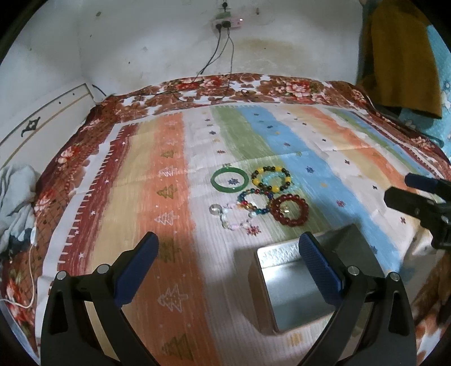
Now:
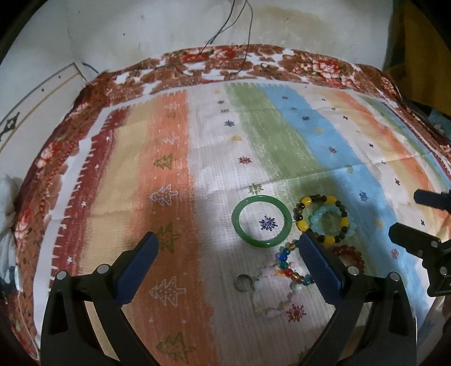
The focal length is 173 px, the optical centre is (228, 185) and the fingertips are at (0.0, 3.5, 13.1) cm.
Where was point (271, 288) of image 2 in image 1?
[234, 214]
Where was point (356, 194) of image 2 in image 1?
[303, 168]
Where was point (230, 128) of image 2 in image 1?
[213, 135]
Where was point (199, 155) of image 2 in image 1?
[191, 150]
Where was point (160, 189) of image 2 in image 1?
[165, 168]
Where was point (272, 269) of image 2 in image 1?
[235, 204]
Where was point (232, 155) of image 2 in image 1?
[212, 149]
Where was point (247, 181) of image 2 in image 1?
[221, 162]
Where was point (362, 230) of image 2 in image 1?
[306, 187]
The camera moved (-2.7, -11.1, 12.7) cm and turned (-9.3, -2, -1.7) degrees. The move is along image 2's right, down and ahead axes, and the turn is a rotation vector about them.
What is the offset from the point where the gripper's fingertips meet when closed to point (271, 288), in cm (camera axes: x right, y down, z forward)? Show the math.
Same point in image 1: (234, 214)
Lens distortion: too large to triangulate
Depth ~ 16.0 cm
Right of the camera ~ 4.7 cm
Down from the camera ~ 11.1 cm
From the fingertips = (right, down, depth) - fingertips = (4.7, 11.1, 16.0) - (0.0, 3.5, 13.1) = (4.7, 7.6, 2.9) cm
Would closing now pinch that exact spot? no
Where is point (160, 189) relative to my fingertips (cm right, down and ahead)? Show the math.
Same point in image 1: (165, 168)
Lens distortion: small
With the camera's turn undone = (165, 168) rotated by (9.3, 2, 1.7) degrees = (171, 137)
Shift in y = 137 - 189 = -52 px
Pixels from centre = 137 - 185 = -48 px
Depth = (focal length * move down - pixels from centre * move ahead) / shift = (173 * (-11.1) - (-48) * 12.7) / (-52) = (-1920.3 - (-609.6)) / (-52) = -1310.7 / (-52) = 25.2 cm
Right of the camera ~ -10.5 cm
Down from the camera ~ 0.6 cm
From the fingertips = (right, down, depth) - fingertips = (-10.5, 0.6, 25.2) - (0.0, 3.5, 13.1) = (-10.5, -2.9, 12.1) cm
Would closing now pinch that exact spot? no
